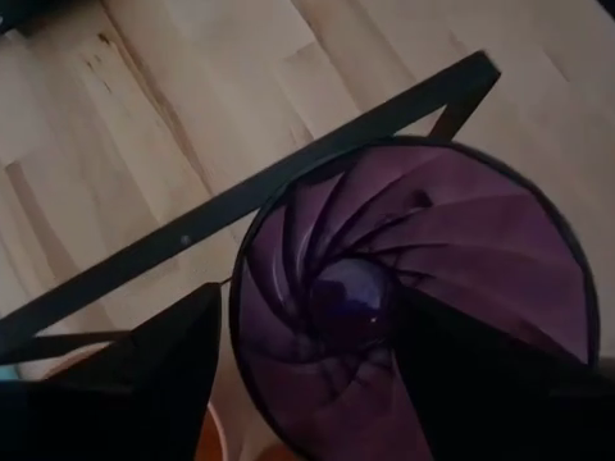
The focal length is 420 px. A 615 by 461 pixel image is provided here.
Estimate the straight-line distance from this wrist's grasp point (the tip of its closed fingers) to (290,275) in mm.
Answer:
11

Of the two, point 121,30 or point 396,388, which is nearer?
point 396,388

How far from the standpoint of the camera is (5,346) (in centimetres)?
13.0

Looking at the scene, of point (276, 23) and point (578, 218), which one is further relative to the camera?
point (276, 23)

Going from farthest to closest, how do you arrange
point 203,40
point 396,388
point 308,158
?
point 203,40, point 308,158, point 396,388

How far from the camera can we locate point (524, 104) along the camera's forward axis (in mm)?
329

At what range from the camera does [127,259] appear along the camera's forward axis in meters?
0.134

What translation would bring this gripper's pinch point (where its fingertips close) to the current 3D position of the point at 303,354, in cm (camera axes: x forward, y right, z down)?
(0.2, -0.3, 1.3)

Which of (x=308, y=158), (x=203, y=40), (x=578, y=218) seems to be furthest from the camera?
(x=203, y=40)

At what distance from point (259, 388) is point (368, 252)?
0.154 ft

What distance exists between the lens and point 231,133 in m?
0.329

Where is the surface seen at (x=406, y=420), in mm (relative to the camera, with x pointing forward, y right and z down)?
(107, 25, 49)

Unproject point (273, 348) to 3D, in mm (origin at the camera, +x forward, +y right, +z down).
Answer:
(111, -9, 32)

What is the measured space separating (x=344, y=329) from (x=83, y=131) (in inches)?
12.37

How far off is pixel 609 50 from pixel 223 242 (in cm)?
33.1

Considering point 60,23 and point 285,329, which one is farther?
point 60,23

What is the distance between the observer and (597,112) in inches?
12.87

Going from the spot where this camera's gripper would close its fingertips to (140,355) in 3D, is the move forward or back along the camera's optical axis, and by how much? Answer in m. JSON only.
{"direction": "back", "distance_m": 0.045}

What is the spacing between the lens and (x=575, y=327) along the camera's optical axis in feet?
0.352

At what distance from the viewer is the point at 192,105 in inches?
13.15

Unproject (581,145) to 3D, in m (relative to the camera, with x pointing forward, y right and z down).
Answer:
(0.323, 0.202, -0.063)

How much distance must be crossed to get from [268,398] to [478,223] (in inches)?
2.88

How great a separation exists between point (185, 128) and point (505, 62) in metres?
0.258

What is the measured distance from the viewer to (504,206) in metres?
0.115

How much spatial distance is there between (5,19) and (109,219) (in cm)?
19.2

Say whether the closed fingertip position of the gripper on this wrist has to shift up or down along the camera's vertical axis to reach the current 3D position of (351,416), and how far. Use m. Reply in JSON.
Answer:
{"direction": "down", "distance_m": 0.028}

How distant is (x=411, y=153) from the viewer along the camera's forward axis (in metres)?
0.118
